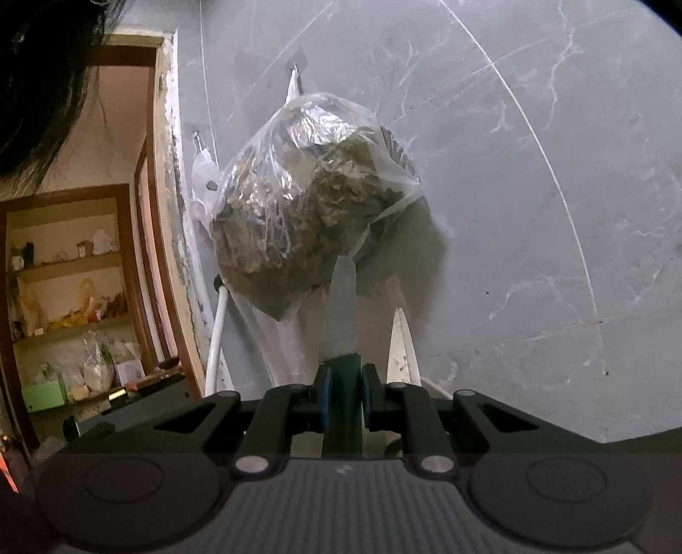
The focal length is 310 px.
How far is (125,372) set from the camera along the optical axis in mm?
1400

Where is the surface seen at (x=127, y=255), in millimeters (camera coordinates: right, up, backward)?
(-1321, 254, -1591)

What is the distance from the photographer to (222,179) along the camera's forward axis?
1.184ft

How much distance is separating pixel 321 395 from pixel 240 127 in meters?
0.679

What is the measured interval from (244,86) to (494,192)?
1.960ft

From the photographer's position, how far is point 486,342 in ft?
1.089

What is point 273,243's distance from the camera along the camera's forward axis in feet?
1.099

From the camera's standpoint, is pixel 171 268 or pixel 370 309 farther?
pixel 171 268

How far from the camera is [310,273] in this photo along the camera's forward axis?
0.354 metres

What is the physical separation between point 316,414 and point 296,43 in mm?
628

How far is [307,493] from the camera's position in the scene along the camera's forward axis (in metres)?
0.049

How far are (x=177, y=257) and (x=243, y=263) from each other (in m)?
0.359

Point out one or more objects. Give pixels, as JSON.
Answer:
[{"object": "knife", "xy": [341, 315]}]

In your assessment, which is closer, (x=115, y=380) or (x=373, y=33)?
(x=373, y=33)

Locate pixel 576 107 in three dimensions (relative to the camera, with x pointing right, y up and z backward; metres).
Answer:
(0.234, 0.190, -0.207)

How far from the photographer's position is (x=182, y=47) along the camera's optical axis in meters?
0.677

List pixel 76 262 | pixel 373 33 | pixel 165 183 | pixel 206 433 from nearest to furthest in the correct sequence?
pixel 206 433 < pixel 373 33 < pixel 165 183 < pixel 76 262

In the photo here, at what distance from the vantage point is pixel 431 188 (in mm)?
348
